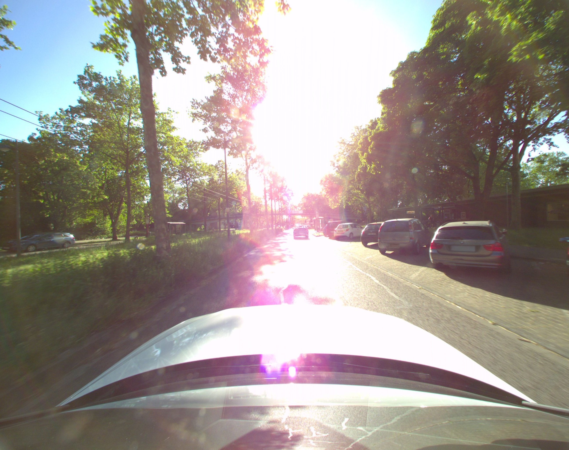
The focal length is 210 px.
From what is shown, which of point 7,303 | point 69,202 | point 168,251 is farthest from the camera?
point 69,202

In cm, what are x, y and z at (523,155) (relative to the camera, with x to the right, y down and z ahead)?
(1989, -569, 1800)

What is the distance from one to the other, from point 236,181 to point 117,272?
139ft

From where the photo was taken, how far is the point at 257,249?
13.9m

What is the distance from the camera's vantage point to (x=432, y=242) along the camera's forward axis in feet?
20.8

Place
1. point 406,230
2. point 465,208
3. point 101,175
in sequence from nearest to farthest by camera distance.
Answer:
point 406,230 < point 101,175 < point 465,208

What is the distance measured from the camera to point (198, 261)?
18.8 feet

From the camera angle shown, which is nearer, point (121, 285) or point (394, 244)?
point (121, 285)

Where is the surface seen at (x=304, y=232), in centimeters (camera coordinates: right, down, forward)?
(176, 92, 2372)

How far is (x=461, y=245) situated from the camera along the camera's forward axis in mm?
5771

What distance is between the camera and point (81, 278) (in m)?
3.83

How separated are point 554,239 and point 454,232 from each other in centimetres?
238

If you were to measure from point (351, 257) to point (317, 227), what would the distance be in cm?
2891

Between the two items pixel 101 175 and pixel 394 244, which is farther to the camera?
pixel 101 175

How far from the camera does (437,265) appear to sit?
621 cm

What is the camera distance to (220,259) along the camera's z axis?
8.17m

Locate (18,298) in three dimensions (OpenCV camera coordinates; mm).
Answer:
(-3202, 870, 2529)

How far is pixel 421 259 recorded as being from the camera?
8320mm

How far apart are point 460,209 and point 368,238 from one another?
84.8ft

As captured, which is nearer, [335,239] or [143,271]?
[143,271]

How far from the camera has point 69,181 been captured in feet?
78.8

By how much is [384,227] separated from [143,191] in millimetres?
33395

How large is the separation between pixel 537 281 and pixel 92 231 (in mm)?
47105
